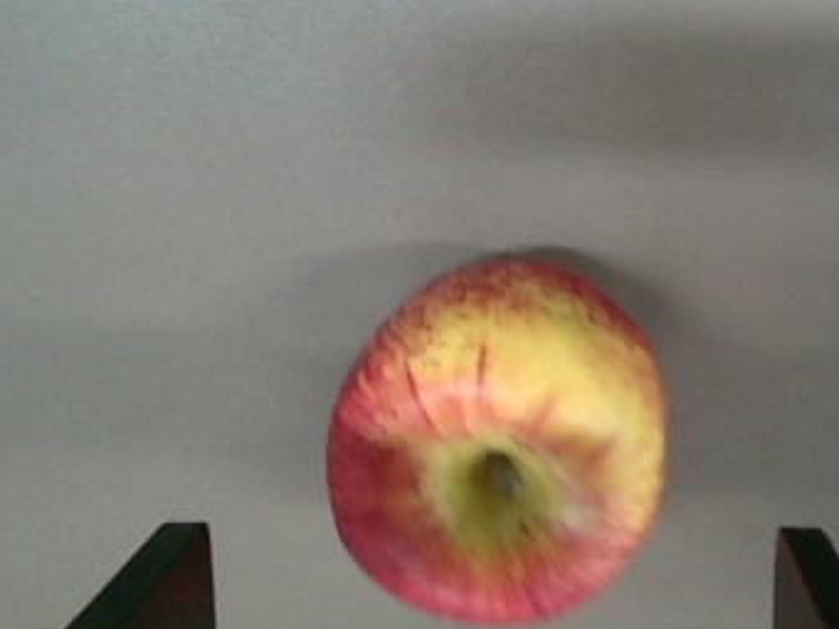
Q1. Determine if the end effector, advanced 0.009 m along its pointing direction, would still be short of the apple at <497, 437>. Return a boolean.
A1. True

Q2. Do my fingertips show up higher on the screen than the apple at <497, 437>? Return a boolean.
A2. False

